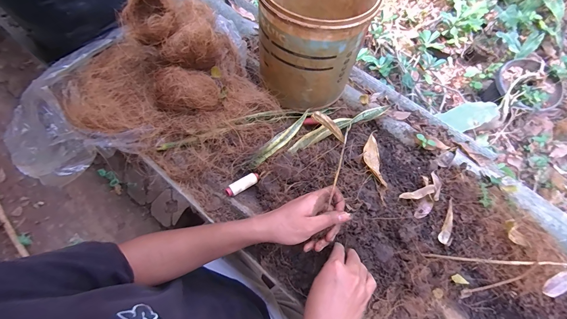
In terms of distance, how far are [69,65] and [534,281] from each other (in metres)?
0.78

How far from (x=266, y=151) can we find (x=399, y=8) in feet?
6.14

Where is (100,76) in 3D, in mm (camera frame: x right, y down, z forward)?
(-330, -149, 487)

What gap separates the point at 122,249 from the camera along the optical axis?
1.236 feet

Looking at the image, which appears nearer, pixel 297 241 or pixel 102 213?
pixel 297 241

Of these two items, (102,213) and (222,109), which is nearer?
(222,109)

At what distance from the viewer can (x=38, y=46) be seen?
1.799 feet

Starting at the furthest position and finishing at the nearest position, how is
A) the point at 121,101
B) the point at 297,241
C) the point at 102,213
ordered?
the point at 102,213
the point at 121,101
the point at 297,241

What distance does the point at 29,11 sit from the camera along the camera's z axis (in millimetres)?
452

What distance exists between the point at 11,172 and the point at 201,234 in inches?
55.43

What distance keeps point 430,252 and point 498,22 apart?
1882 millimetres

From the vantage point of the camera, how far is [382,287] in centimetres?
39.3

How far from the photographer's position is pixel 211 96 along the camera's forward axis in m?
0.46

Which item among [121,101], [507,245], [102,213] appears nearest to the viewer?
[507,245]

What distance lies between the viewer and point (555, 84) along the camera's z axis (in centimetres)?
137.8

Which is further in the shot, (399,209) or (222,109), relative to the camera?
(222,109)

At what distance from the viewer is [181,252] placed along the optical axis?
1.215 feet

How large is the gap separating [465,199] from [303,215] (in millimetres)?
276

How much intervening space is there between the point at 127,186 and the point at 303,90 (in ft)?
3.36

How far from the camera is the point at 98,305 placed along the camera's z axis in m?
0.26

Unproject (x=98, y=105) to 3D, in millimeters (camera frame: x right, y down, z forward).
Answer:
(-315, -92, 459)

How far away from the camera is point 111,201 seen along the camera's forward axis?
1159 mm

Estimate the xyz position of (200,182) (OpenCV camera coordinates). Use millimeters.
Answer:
(-142, 40, 461)
